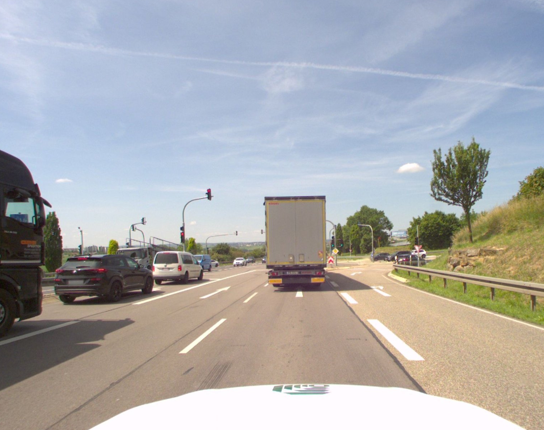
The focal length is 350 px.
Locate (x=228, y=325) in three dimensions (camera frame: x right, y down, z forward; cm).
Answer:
(-95, 241, 759)

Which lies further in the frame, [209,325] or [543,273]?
[543,273]

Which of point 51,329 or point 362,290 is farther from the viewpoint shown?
point 362,290

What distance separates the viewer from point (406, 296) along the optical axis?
12.0 m

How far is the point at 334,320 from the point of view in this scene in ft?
26.0

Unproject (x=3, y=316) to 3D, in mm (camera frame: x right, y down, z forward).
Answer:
(-5249, 1996, 7087)

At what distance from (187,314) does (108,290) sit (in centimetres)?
407

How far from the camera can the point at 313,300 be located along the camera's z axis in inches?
455

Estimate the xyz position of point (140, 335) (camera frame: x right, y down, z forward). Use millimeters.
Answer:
(-2537, 2326, 6782)

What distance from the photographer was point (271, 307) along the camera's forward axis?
1013 centimetres

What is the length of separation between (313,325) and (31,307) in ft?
20.4

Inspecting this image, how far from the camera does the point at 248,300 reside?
12.0 meters

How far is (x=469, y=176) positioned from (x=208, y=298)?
49.0 ft

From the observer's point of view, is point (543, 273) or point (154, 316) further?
point (543, 273)

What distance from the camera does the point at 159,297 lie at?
13.6 metres

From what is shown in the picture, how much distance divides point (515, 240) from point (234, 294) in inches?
490

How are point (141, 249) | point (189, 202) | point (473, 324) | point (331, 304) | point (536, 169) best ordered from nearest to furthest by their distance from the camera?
point (473, 324) < point (331, 304) < point (536, 169) < point (189, 202) < point (141, 249)

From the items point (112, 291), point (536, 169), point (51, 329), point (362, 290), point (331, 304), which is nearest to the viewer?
point (51, 329)

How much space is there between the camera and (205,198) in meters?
28.2

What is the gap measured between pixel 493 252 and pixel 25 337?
17.0m

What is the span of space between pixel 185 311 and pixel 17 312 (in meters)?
3.76

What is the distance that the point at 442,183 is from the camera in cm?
1839

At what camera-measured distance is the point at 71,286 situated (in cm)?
1159
